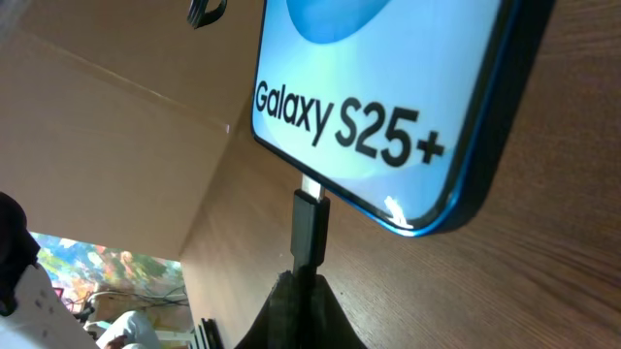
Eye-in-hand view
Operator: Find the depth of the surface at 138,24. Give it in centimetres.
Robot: 67.3 cm
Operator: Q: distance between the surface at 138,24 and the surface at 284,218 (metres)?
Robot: 0.545 m
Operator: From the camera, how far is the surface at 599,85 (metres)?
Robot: 0.213 m
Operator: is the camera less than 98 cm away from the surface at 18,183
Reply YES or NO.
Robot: YES
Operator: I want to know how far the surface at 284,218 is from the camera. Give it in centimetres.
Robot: 48.8 cm
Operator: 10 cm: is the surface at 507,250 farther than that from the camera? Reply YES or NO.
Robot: YES
